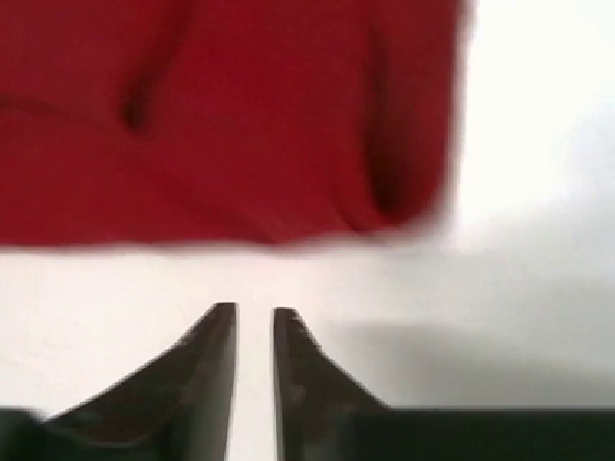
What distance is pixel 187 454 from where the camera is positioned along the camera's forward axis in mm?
74

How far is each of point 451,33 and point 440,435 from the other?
0.179 meters

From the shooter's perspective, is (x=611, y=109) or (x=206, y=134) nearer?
(x=611, y=109)

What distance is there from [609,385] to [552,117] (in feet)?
0.289

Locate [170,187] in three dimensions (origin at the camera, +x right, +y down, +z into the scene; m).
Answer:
(-0.059, -0.018, 0.238)

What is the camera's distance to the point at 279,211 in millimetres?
218

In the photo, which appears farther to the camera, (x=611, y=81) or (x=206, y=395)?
(x=611, y=81)

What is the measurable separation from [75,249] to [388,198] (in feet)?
0.536

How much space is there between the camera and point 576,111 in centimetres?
18.2

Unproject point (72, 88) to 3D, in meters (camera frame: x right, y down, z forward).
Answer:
(-0.105, -0.064, 0.249)

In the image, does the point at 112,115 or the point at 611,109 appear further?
the point at 112,115

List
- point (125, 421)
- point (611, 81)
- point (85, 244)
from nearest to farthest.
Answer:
point (125, 421) < point (611, 81) < point (85, 244)

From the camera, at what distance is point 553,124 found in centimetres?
18.5

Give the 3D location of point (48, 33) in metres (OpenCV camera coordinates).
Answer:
(-0.119, -0.090, 0.254)

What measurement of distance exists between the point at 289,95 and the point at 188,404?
151mm

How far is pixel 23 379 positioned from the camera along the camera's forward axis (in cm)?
30.3

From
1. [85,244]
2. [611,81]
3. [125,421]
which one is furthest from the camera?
[85,244]

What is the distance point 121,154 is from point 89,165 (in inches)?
0.79

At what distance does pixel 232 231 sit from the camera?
0.230 meters

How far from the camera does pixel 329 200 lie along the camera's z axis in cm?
20.8

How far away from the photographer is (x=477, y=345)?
19.9 cm

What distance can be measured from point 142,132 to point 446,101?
0.125 m

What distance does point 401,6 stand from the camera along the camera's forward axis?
0.195 meters
